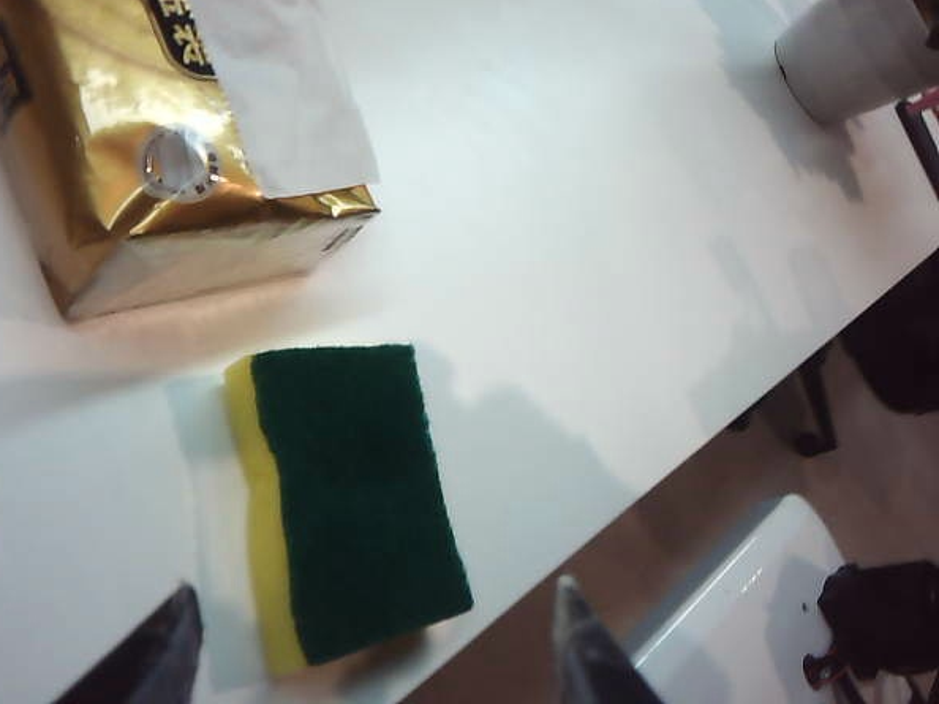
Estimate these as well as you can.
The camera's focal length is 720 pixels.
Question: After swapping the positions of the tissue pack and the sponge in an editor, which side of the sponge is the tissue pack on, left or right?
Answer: Right.

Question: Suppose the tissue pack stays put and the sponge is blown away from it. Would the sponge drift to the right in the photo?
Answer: Yes.

